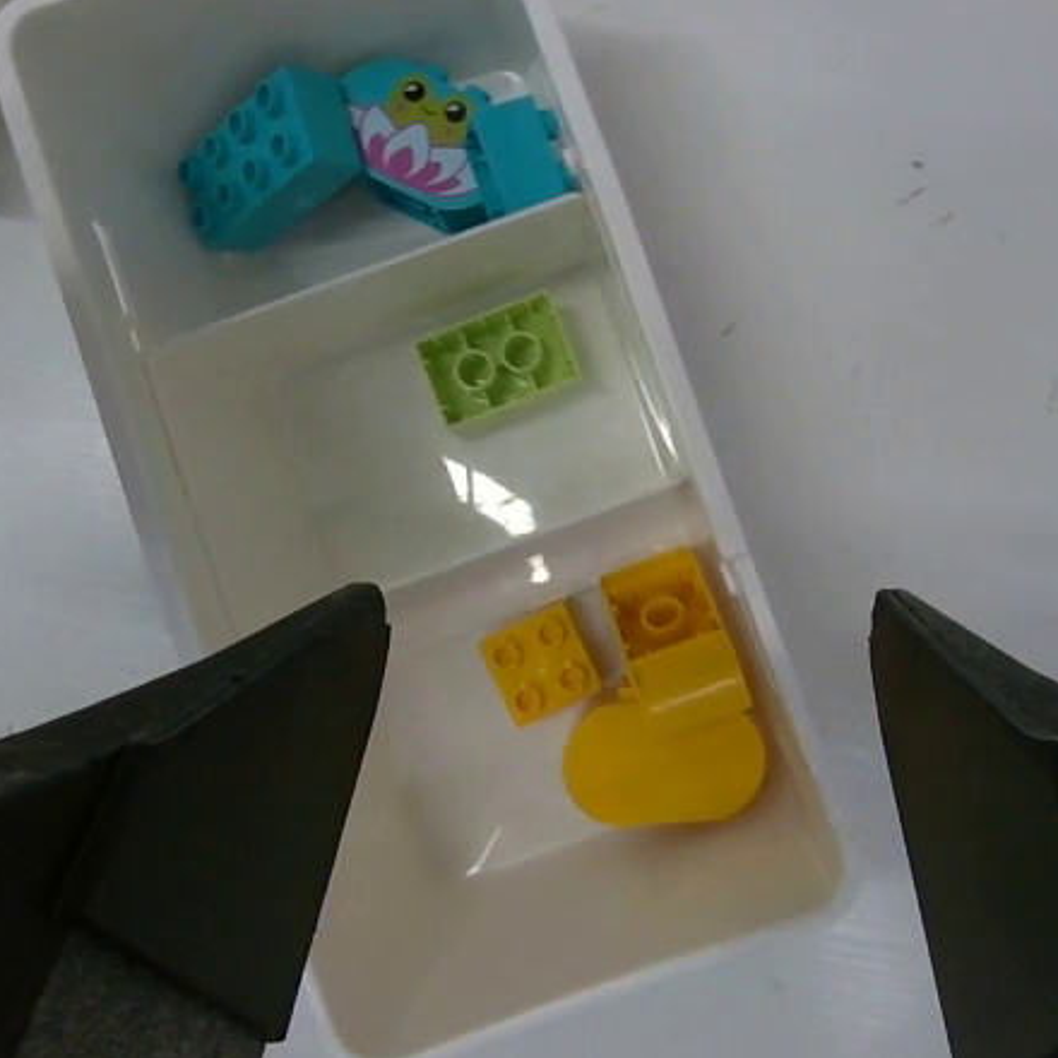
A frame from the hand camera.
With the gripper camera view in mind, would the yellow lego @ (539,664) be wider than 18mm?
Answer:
yes
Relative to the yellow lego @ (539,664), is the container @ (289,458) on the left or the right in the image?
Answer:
left
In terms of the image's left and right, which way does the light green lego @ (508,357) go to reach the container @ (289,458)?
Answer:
left
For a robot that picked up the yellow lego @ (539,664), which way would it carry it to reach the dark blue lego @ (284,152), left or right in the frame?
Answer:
left
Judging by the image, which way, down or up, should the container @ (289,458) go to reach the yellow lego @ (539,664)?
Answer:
down
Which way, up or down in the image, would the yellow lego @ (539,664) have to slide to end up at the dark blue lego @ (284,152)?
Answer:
up
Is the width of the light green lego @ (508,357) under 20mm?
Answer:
no
